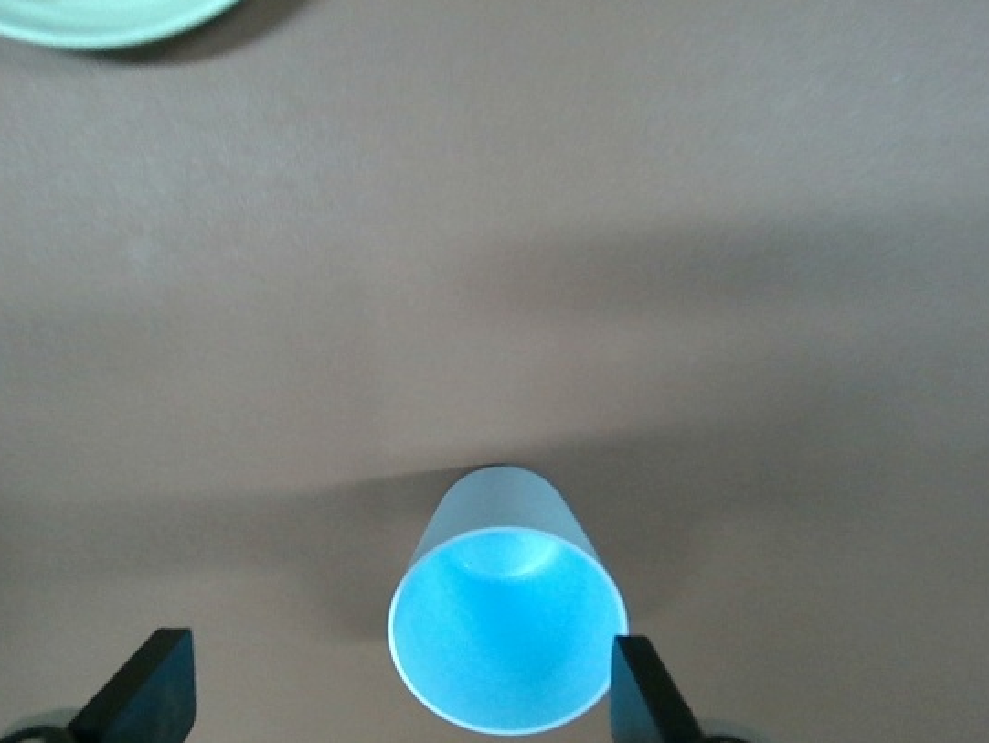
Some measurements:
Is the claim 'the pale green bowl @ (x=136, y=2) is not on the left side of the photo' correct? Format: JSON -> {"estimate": "no"}
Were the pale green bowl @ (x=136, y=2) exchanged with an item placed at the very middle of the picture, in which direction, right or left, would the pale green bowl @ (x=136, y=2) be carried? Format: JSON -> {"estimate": "right"}
